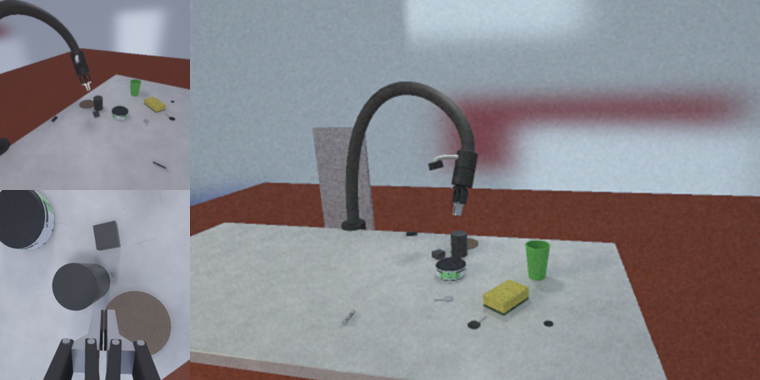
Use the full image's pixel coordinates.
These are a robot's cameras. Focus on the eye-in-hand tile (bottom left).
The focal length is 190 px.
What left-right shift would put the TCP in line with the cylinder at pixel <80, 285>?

2.6 cm left.

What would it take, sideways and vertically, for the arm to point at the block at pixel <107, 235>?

0.2 cm right; 4.1 cm up.

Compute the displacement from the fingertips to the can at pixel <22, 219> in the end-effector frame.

11.0 cm left; 5.9 cm up; 13.7 cm forward.

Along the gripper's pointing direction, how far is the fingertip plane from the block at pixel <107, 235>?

11.9 cm.

